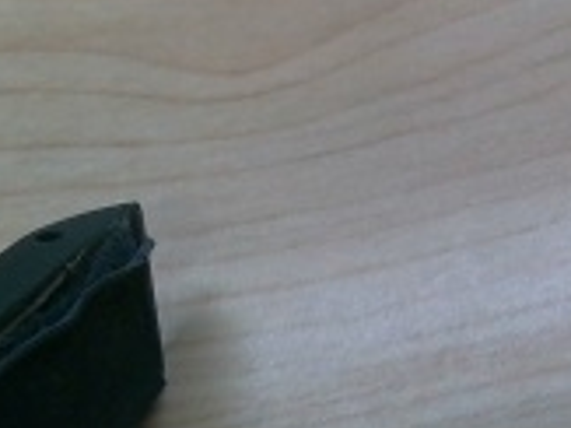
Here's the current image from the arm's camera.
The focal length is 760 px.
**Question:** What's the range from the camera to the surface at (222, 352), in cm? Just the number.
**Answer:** 10.1

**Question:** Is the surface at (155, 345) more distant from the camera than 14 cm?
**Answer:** No

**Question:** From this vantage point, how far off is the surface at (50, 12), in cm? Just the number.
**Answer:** 12.9

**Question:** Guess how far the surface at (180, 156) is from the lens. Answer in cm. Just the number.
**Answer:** 11.4

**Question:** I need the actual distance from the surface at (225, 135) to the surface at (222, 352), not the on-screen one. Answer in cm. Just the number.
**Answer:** 3.2

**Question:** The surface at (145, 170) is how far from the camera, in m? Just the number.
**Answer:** 0.114

